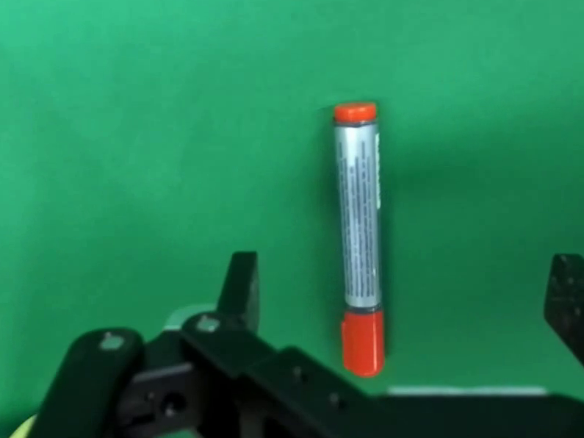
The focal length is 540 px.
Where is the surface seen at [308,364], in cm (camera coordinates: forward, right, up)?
(9.5, 0.3, -2.6)

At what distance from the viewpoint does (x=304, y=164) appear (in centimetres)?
23.7

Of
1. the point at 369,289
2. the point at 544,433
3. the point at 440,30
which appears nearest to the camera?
the point at 544,433

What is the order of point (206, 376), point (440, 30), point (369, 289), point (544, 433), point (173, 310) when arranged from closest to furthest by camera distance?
point (544, 433) → point (206, 376) → point (440, 30) → point (369, 289) → point (173, 310)

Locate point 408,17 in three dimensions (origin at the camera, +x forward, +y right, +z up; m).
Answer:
(0.214, 0.047, 0.081)

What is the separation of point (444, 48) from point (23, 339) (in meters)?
0.244

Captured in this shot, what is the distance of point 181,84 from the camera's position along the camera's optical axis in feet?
0.747

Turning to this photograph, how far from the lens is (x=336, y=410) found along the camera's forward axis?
8.4 cm

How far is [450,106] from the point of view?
0.739ft

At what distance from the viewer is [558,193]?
0.236m

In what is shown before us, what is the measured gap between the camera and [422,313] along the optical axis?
259 millimetres

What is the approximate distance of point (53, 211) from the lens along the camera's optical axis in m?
0.251

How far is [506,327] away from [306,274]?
101mm

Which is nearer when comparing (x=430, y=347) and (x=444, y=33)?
(x=444, y=33)

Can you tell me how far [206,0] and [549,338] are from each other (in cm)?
22.1

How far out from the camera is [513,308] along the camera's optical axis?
25.6 centimetres

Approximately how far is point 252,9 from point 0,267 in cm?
17.1

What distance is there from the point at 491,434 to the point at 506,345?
19.3cm

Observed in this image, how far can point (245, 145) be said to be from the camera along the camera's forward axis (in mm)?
235

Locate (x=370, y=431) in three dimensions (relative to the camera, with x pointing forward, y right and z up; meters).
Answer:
(0.077, 0.011, -0.030)

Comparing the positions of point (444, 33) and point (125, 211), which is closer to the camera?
point (444, 33)

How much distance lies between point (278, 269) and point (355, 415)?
17.4 cm
